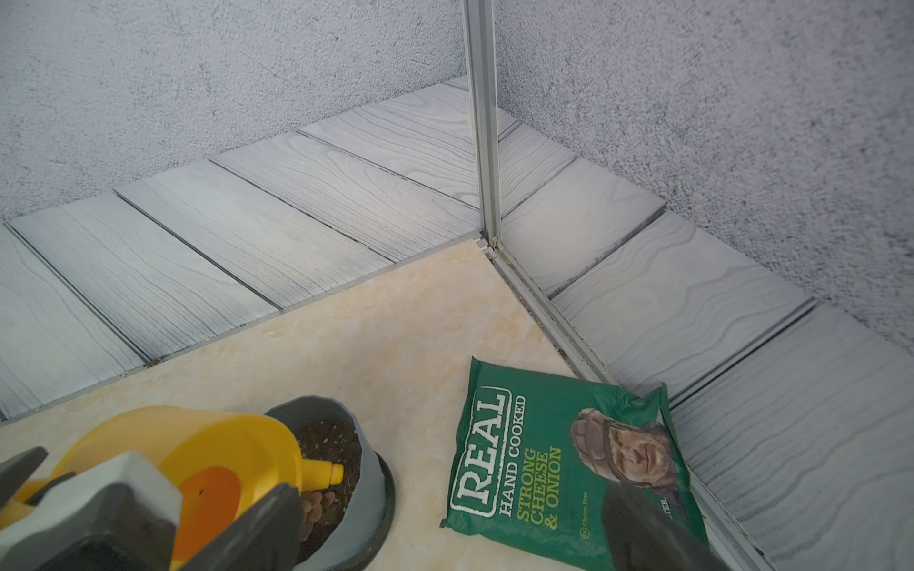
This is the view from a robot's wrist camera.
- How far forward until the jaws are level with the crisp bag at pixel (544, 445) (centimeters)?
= 18.7
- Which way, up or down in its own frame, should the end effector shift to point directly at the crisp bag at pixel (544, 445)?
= down
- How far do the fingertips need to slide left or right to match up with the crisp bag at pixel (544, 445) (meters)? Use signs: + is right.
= +0.098
